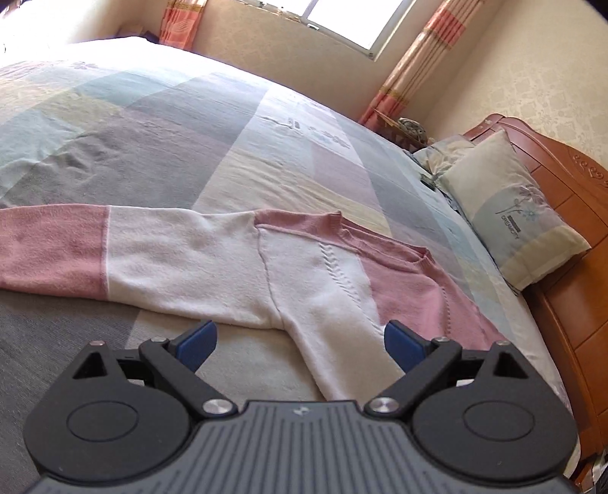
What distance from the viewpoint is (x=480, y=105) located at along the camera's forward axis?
156.5cm

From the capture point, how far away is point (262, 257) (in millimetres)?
320

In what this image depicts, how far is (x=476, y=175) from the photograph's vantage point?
960 millimetres

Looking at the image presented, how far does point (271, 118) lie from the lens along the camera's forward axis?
27.59 inches

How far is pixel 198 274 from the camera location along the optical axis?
261 mm

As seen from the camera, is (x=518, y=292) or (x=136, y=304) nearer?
(x=136, y=304)

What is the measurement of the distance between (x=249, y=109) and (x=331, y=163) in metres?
0.280

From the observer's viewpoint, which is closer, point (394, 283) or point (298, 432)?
point (298, 432)

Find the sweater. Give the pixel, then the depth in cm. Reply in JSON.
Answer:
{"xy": [236, 266], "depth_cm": 29.3}

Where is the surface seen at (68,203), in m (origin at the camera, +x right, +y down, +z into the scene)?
(-0.259, -0.059, 0.233)

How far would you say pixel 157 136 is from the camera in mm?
399

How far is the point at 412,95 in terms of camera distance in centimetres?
201.5

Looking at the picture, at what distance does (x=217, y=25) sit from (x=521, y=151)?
7.813 feet

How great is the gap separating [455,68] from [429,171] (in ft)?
4.881

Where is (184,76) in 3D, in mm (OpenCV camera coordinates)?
(-367, -569, 706)

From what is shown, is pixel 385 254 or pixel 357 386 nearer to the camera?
pixel 357 386

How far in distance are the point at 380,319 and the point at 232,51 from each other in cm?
243.4

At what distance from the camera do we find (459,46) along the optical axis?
1.692 m
